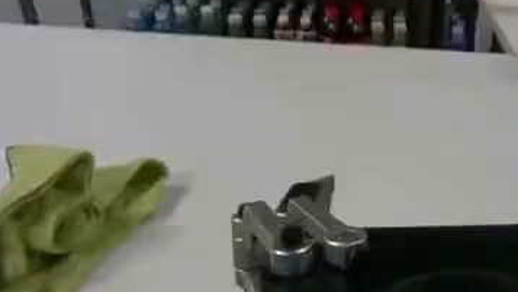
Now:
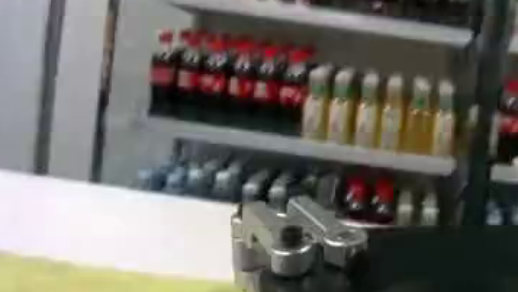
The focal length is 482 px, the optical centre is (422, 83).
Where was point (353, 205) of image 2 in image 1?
[330, 26]
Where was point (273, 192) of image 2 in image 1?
[257, 20]
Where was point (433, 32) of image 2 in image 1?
out of view
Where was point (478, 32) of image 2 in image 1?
out of view
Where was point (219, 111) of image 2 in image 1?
out of view
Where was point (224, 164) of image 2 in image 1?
out of view
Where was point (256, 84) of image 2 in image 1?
out of view
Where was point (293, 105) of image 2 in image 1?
out of view
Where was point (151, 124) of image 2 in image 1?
out of view
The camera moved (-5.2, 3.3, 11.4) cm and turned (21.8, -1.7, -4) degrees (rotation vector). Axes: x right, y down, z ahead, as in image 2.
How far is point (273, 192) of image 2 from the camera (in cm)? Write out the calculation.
In image 1: (257, 20)
Lens distortion: small
Without the rotation = (257, 20) rotated by (-21.8, 1.7, 4) degrees = (268, 195)
Shift in x = 268 − 273 = -5 px, too small to triangulate
Depth ≈ 132.7 cm
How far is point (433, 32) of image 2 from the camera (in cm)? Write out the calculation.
In image 1: out of view, so can't triangulate
Depth ≈ 132.3 cm
